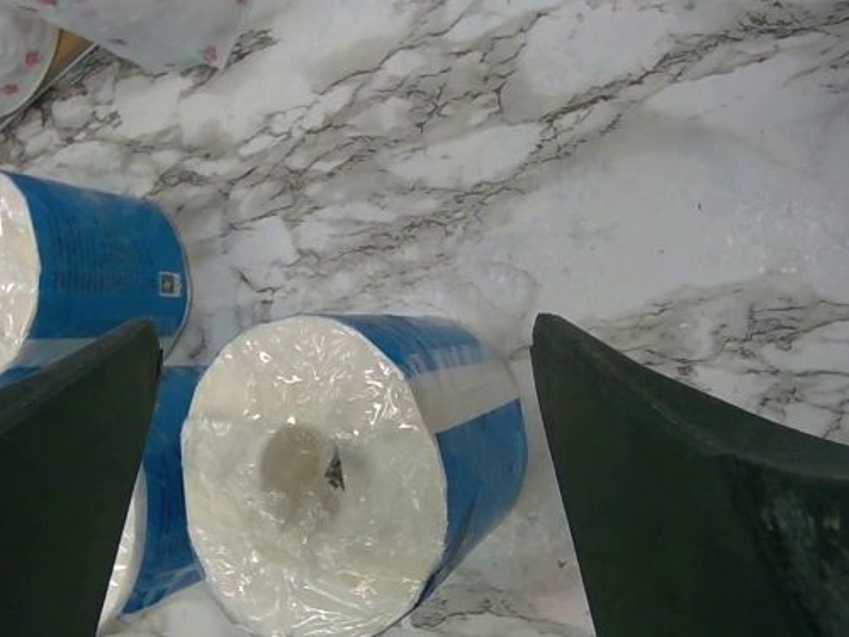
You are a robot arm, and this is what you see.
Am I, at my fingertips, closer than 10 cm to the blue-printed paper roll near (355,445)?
yes

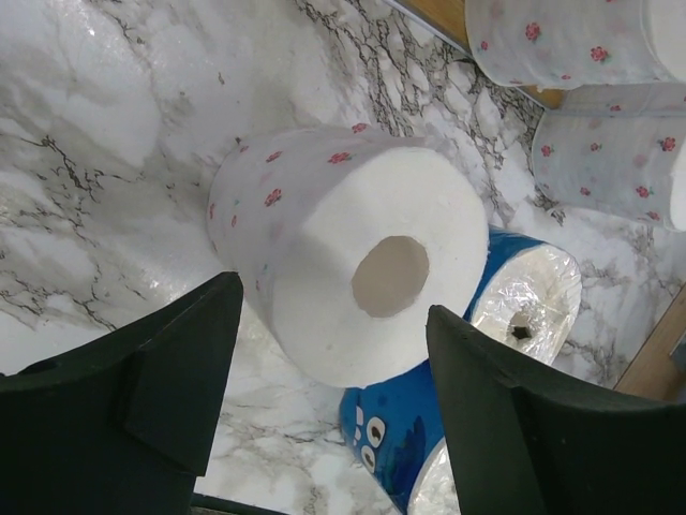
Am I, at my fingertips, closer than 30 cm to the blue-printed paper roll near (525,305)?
yes

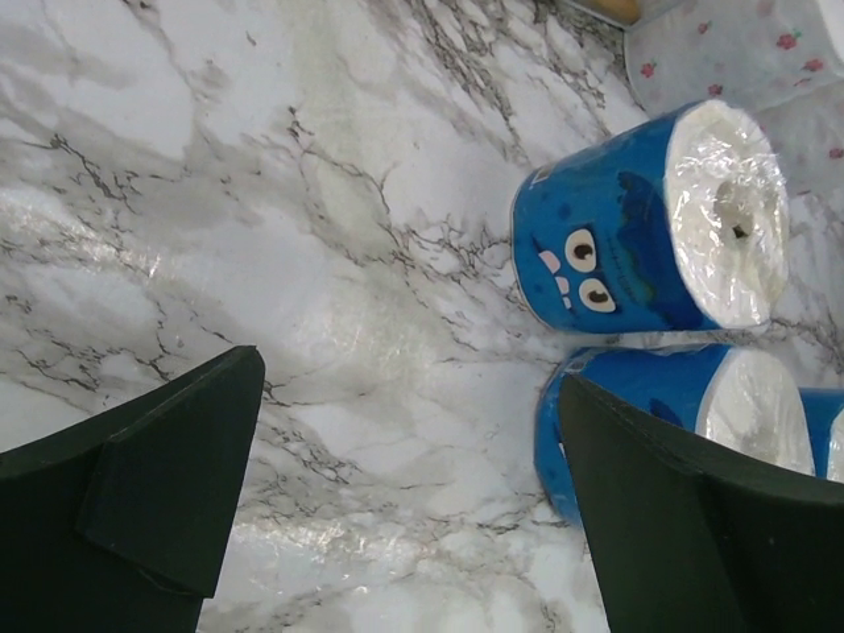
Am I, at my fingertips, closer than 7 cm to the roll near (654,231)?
no

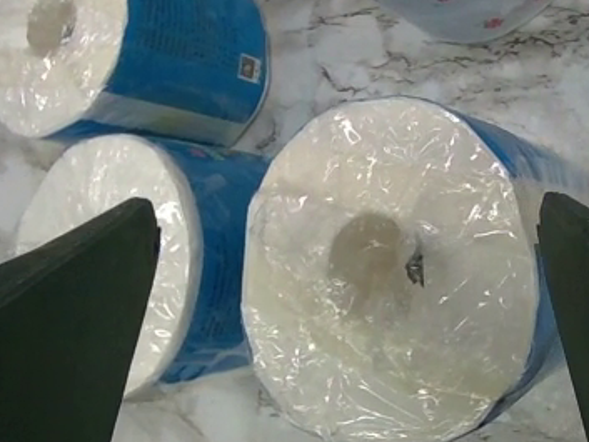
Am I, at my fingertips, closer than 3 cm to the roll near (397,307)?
no

